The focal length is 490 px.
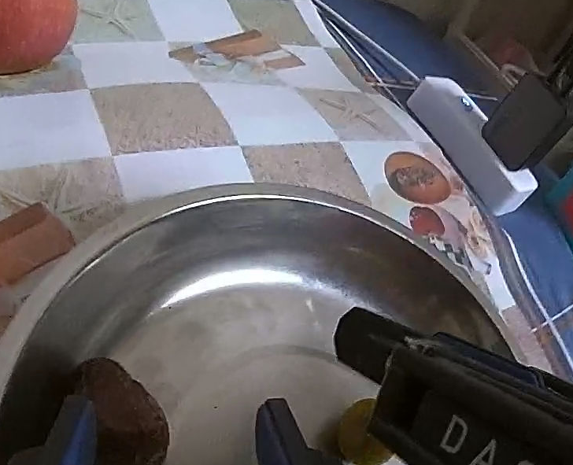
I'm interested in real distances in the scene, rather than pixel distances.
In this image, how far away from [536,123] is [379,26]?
0.739ft

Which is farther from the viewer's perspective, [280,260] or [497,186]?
[497,186]

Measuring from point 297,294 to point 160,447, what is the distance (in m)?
0.095

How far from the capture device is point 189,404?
0.169 m

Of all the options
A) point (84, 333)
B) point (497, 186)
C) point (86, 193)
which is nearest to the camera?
point (84, 333)

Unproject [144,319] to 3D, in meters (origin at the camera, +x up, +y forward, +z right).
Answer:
(-0.033, 0.177, -0.054)

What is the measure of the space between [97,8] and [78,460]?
0.322 metres

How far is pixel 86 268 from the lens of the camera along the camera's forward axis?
0.504 feet

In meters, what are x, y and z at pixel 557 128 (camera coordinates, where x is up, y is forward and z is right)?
(0.074, 0.292, 0.191)

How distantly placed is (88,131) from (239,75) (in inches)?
4.70

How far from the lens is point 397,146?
0.305m

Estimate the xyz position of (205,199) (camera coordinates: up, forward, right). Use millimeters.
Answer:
(13, 187, -31)

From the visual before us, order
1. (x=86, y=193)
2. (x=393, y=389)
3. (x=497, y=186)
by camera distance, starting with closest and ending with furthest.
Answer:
1. (x=393, y=389)
2. (x=86, y=193)
3. (x=497, y=186)

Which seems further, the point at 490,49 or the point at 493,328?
the point at 490,49

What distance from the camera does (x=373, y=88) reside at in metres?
0.370

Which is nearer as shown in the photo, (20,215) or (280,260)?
(20,215)

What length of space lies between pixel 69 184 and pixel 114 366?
92 mm

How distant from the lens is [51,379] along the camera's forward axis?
13.7cm

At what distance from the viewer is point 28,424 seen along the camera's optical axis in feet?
0.405

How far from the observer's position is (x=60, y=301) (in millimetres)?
142

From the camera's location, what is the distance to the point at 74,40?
28.0 cm

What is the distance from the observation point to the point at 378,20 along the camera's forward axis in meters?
0.477

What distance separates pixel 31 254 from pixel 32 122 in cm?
8.0
